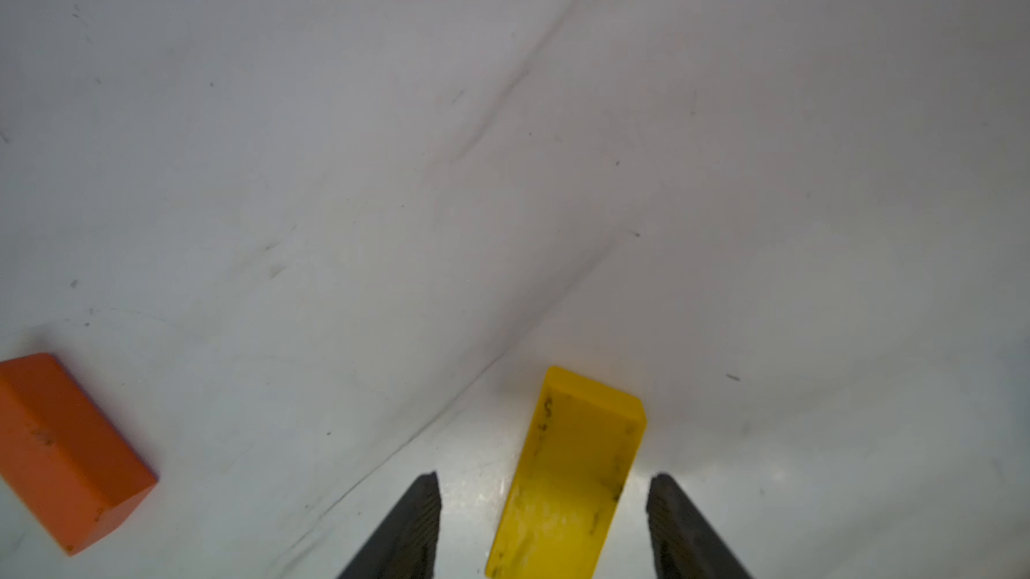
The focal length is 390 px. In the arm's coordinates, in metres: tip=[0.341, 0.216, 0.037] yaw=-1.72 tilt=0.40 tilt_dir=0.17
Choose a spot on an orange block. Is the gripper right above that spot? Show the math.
Orange block: at (101, 483)
Where the gripper would land: (548, 475)
Error right in the picture ≈ -0.146 m
Error up in the picture ≈ -0.014 m
Picture right, in the arm's axes = (cos(yaw), sin(yaw)) = (cos(-1.72), sin(-1.72)) = (-0.149, -0.989)
Picture up, in the arm's axes = (-sin(yaw), cos(yaw)) = (0.989, -0.149)
Move = error right · picture right + error up · picture up = -0.146 · (-0.149, -0.989) + (-0.014) · (0.989, -0.149) = (0.008, 0.146) m
Target = tip + move = (0.341, 0.216) + (0.008, 0.146) = (0.349, 0.362) m
Length of the move = √(0.008² + 0.146²) = 0.146 m
Lined up (within 0.02 m)? 0.146 ≥ 0.02, so no
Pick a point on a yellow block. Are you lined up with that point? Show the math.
Yellow block: at (582, 442)
Where the gripper would land: (548, 475)
Error right in the picture ≈ 0.009 m
Error up in the picture ≈ 0.009 m
Picture right, in the arm's axes = (cos(yaw), sin(yaw)) = (cos(-1.72), sin(-1.72)) = (-0.149, -0.989)
Picture up, in the arm's axes = (-sin(yaw), cos(yaw)) = (0.989, -0.149)
Move = error right · picture right + error up · picture up = 0.009 · (-0.149, -0.989) + 0.009 · (0.989, -0.149) = (0.008, -0.010) m
Target = tip + move = (0.341, 0.216) + (0.008, -0.010) = (0.349, 0.206) m
Length of the move = √(0.008² + (-0.010)²) = 0.013 m
Lined up (within 0.02 m)? 0.013 < 0.02, so yes
